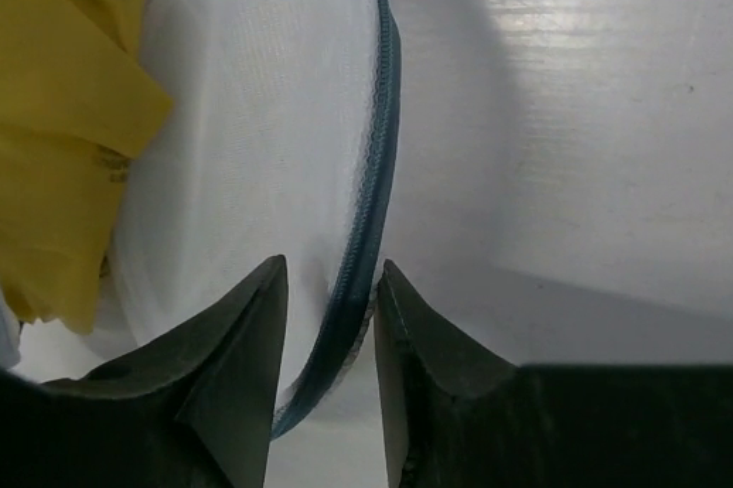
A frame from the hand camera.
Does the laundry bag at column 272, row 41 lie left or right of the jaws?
left
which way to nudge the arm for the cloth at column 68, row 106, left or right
left
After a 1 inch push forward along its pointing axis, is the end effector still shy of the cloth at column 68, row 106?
yes
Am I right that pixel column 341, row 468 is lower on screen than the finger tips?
yes
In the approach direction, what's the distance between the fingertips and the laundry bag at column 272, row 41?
6.4 centimeters
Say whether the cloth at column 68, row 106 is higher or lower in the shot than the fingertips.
higher
